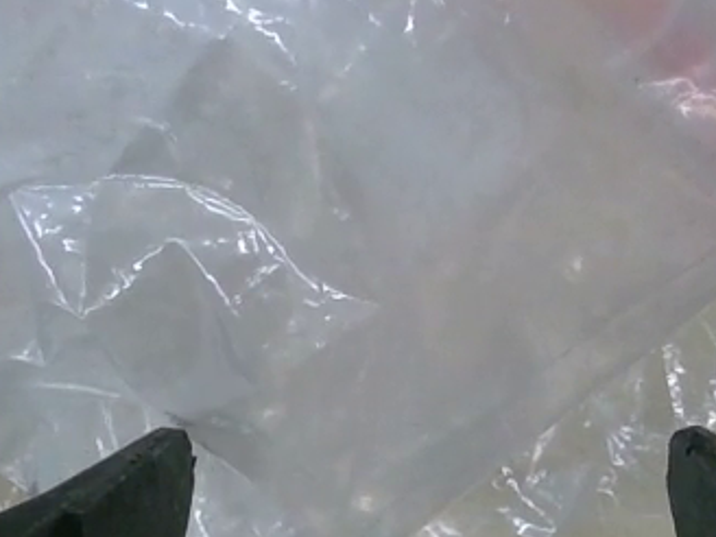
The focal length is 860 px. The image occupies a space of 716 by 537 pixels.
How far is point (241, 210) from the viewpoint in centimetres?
26.7

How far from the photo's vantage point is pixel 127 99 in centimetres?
27.3

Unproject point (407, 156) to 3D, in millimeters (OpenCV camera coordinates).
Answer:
(14, -31, 243)

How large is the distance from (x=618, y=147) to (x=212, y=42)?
0.119 meters

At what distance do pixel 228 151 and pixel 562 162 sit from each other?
0.328 ft

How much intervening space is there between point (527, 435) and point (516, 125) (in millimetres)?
90

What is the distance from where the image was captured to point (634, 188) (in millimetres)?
218

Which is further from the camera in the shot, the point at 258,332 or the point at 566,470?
the point at 258,332

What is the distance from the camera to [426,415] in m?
0.259

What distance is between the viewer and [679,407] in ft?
0.745

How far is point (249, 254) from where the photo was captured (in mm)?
268

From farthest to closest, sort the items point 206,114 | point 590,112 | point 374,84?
1. point 206,114
2. point 374,84
3. point 590,112

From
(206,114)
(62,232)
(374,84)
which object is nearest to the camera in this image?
(374,84)

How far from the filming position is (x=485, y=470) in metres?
0.260

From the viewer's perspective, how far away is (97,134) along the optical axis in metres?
0.281

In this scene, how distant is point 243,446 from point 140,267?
66mm

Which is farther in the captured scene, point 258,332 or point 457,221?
point 258,332

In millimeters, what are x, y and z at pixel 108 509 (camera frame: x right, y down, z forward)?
(-32, 31, 112)

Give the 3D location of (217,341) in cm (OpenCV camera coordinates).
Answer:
(-4.4, 2.4, 27.7)

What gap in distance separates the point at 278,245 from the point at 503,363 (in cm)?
7.6

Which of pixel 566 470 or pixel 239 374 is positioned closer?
pixel 566 470

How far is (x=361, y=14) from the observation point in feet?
0.781

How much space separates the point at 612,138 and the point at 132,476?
15.0cm
